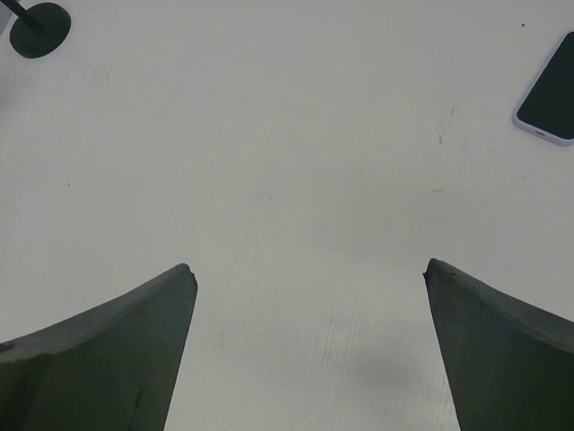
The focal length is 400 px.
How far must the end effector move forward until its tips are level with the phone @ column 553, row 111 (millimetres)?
314
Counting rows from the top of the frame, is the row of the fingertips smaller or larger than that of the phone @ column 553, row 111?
larger
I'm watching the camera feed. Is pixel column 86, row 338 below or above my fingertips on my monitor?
below
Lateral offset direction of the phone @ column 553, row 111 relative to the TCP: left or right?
right
